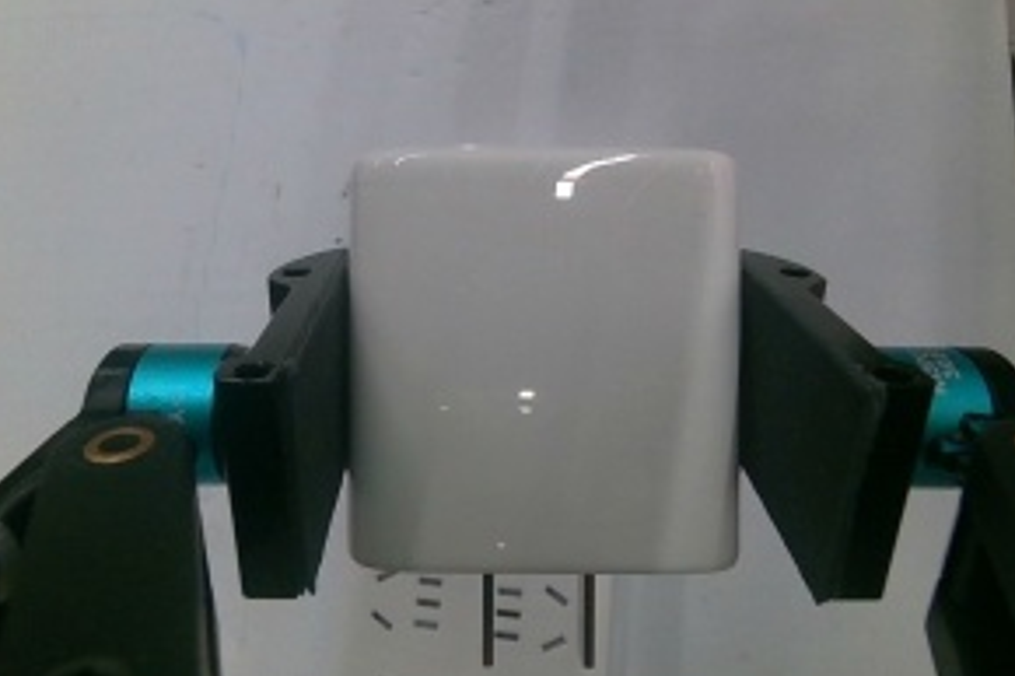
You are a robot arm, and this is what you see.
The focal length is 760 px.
Prompt: Can you estimate how wide the glossy white square plug adapter at (x=544, y=260) actually is (millimeters)? Reply in plain English.
Response: I'd put it at 47 mm.

